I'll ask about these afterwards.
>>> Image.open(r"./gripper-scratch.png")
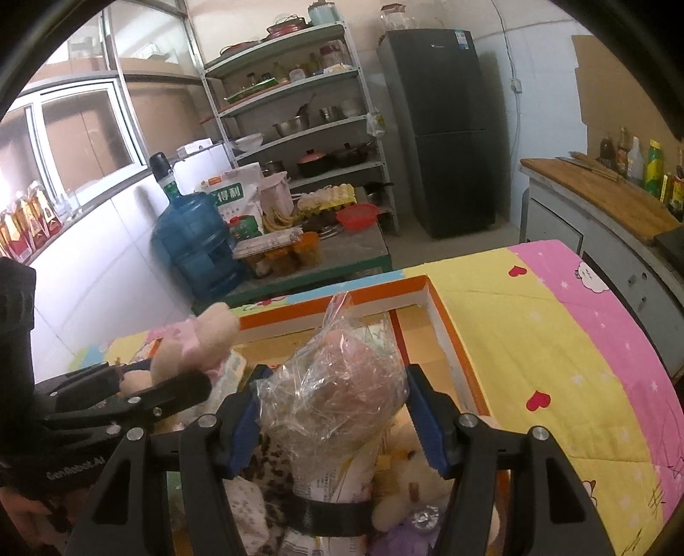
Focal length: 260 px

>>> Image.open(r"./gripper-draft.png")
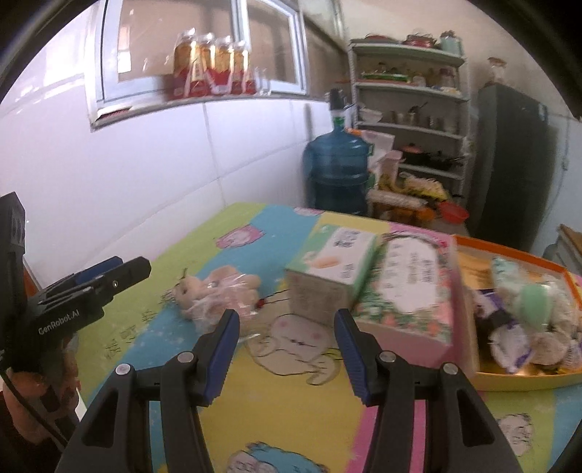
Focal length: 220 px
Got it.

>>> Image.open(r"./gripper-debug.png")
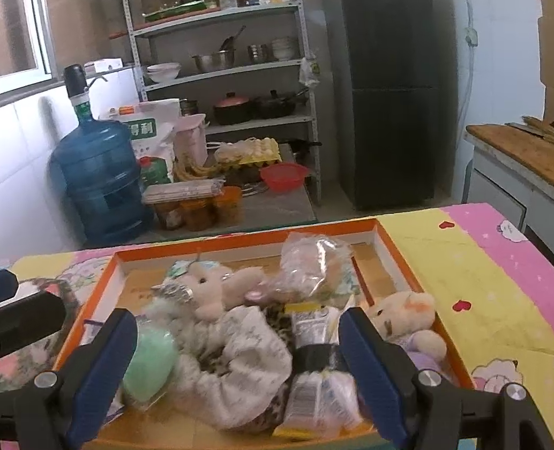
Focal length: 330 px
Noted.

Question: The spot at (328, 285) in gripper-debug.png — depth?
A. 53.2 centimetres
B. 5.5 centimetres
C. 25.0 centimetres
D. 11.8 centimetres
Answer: C. 25.0 centimetres

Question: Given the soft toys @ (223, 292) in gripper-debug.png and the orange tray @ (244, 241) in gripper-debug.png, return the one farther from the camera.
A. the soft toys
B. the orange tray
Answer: B. the orange tray

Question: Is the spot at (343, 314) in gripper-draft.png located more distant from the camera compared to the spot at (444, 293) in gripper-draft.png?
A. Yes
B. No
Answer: B. No

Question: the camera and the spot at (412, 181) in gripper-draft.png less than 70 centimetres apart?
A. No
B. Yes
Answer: A. No

